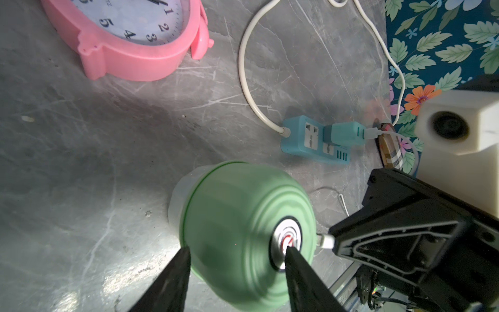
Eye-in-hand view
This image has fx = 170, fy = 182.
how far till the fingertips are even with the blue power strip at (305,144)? approximately 6.7 inches
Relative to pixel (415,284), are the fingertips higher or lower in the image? higher
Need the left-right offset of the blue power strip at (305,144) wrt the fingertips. 3.7 inches to the right
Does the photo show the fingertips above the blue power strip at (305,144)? no
